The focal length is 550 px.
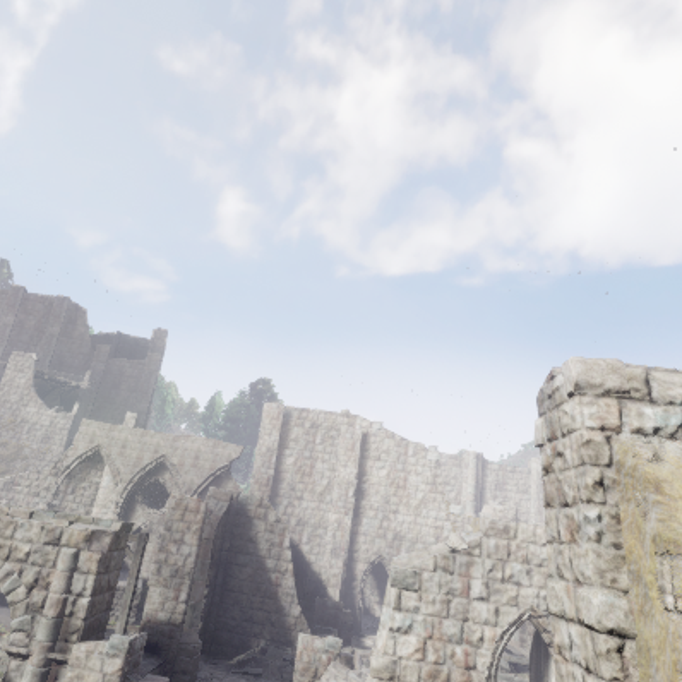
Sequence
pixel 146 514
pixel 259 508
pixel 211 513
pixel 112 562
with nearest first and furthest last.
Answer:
1. pixel 112 562
2. pixel 211 513
3. pixel 259 508
4. pixel 146 514

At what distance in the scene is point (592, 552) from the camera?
17.9 feet

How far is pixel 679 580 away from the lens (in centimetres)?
467

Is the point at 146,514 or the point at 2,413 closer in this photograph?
the point at 146,514

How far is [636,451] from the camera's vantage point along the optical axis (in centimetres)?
545

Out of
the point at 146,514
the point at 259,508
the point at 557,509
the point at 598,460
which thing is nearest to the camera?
the point at 598,460

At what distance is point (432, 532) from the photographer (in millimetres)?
33290

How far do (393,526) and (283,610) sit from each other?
11.7 meters

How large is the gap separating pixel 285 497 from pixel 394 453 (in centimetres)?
720

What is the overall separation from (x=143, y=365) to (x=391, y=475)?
3169 cm

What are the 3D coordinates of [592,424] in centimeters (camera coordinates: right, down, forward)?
(255, 84, 584)

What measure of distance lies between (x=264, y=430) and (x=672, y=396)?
100 ft

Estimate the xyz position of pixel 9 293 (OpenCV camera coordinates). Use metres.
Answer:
(-32.83, -4.62, 52.36)

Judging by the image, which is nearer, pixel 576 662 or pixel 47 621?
pixel 576 662

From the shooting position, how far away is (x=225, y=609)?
23.0 m

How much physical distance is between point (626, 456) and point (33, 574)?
1435 centimetres

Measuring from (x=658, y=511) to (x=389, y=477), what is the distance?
99.0 feet

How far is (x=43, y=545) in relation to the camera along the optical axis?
1425 cm

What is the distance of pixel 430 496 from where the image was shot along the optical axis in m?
33.9

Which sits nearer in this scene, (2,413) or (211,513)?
(211,513)

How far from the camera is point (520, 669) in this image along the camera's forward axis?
24.4 meters

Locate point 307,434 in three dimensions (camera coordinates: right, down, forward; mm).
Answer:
(-2210, 5816, 35051)

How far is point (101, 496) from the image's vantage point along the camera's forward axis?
33272 mm
